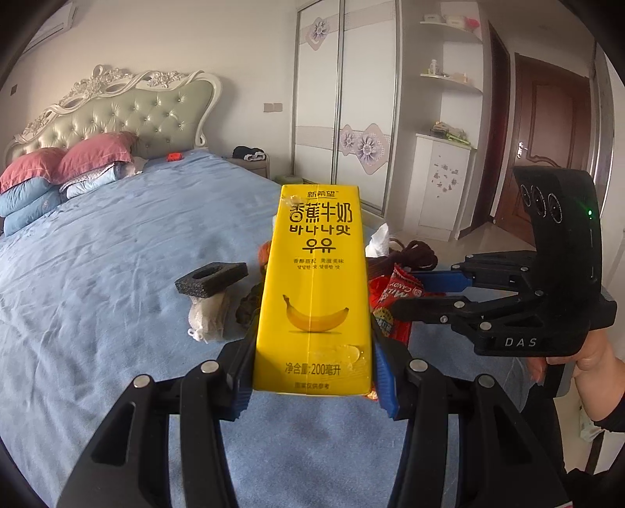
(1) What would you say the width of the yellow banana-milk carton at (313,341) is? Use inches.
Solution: Somewhere near 1.8 in.
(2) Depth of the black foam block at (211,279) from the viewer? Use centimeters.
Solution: Somewhere near 22.9 cm.
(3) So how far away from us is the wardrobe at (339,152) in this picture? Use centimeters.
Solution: Maybe 178.8 cm.
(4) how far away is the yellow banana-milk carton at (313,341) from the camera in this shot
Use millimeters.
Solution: Approximately 91 mm.
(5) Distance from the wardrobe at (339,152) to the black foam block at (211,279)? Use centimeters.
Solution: Roughly 182.4 cm in a straight line.
